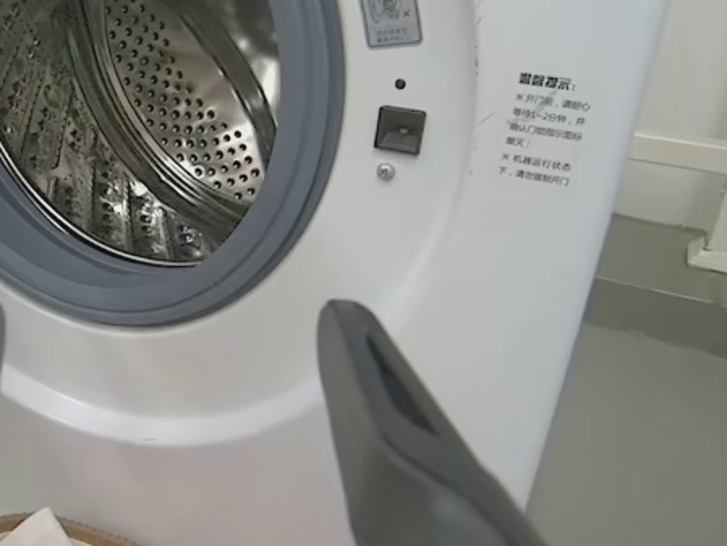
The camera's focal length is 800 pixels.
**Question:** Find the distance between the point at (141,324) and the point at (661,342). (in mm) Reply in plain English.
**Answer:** The distance separating the point at (141,324) and the point at (661,342) is roughly 906 millimeters.

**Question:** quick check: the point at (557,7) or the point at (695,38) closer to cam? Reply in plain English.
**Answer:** Weighing the point at (557,7) against the point at (695,38) for camera distance, the nearer is the point at (557,7).

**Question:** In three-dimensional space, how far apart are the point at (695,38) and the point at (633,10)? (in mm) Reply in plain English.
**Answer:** A string stretched from the point at (695,38) to the point at (633,10) would measure 973 millimeters.

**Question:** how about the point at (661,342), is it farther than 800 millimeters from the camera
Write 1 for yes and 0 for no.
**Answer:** 1

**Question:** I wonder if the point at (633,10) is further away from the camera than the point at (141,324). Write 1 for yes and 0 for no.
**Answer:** 0

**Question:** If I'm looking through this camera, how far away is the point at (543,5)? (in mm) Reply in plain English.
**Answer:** The point at (543,5) has a depth from the camera of 348 millimeters.

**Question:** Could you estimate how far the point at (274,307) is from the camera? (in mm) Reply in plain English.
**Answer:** From the look of it, the point at (274,307) is 472 millimeters from the camera.

